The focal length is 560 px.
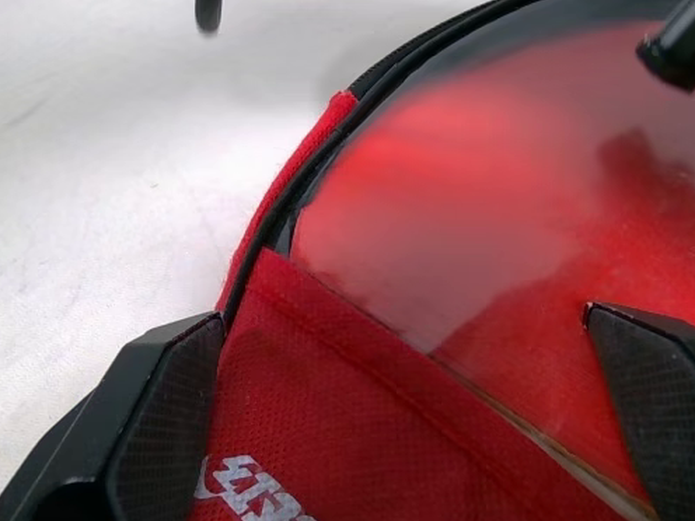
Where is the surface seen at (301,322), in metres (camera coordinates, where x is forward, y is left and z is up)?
(0.103, 0.008, -0.012)

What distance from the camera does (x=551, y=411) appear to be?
0.303ft

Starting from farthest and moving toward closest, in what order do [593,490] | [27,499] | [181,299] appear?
1. [181,299]
2. [593,490]
3. [27,499]

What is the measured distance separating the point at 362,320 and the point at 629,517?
0.170 feet

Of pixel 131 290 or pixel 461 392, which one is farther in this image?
pixel 131 290

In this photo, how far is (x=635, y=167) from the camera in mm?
118

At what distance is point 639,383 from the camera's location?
84 millimetres

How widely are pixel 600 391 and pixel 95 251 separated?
0.14 meters

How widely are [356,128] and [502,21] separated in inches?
1.89

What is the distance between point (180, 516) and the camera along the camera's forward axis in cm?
7.4

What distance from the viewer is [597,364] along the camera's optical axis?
0.319 feet

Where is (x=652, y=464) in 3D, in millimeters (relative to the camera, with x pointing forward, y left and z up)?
(79, -44, -30)

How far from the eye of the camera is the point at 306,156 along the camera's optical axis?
0.389ft

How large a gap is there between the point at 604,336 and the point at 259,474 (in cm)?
6.3

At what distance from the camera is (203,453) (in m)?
0.09

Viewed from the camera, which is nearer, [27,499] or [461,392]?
[27,499]

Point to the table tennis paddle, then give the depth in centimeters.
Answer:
(534, 182), 11.8 centimeters

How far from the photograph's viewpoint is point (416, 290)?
10.5 cm
